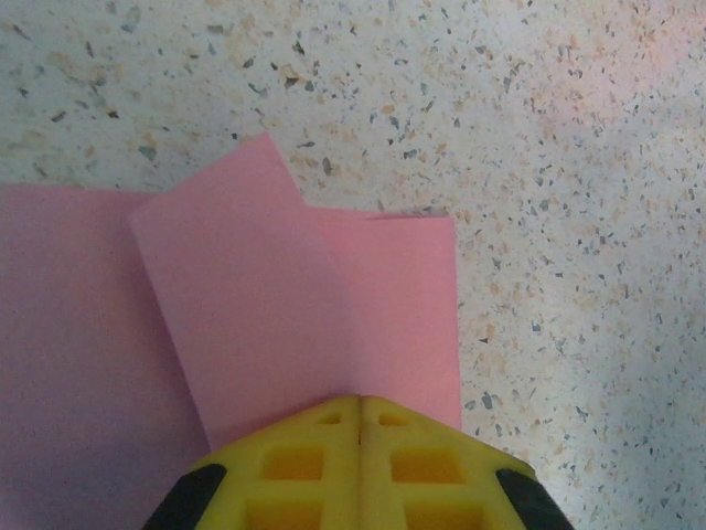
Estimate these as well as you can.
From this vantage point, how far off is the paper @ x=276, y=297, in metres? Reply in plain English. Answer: Depth: 0.080 m.
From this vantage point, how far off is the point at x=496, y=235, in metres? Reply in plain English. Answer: Depth: 0.116 m.
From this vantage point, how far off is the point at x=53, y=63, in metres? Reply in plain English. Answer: Depth: 0.070 m.
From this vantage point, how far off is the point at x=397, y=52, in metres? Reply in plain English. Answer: Depth: 0.102 m.
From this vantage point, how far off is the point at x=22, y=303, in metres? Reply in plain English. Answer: Depth: 0.065 m.
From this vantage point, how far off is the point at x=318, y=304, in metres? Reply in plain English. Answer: Depth: 0.084 m.
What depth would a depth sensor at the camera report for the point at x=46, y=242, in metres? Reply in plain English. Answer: It's 0.067 m away.
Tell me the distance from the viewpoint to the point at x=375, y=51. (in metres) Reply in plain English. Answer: The point at x=375, y=51 sits about 0.099 m away.
